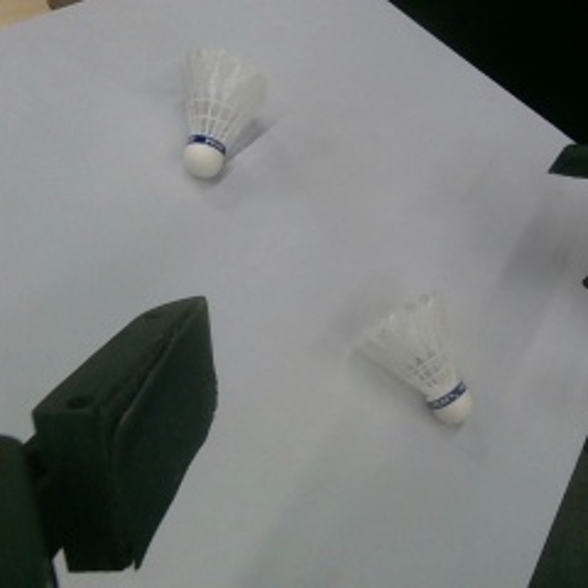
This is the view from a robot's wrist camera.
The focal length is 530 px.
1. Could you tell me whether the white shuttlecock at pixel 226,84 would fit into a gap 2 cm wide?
No.
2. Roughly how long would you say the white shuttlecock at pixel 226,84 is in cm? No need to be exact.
7 cm.
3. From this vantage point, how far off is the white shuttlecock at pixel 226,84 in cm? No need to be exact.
35 cm.
